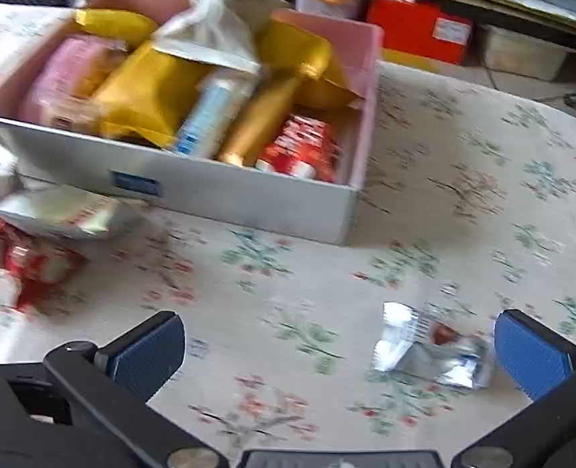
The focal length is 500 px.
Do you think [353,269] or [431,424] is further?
[353,269]

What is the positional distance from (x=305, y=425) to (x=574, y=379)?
16.9cm

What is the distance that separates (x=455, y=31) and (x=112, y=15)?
2.862 ft

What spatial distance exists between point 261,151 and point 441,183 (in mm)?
129

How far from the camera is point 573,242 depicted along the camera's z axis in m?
0.308

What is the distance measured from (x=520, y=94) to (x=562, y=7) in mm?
228

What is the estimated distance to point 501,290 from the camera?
0.278 m

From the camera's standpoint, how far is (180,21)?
1.010 feet

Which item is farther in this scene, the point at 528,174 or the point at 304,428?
the point at 528,174

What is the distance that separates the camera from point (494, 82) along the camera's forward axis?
101.5 centimetres

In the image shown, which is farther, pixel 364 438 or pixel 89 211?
pixel 89 211

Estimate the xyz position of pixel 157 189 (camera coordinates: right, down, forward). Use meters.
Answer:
(-0.076, -0.025, 0.284)

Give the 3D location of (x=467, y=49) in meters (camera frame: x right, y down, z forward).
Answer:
(0.416, -0.432, 1.058)

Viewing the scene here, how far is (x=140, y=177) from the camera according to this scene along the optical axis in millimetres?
277

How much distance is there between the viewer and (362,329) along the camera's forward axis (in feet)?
0.845

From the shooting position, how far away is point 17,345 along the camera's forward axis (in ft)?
0.757

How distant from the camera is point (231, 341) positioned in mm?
247
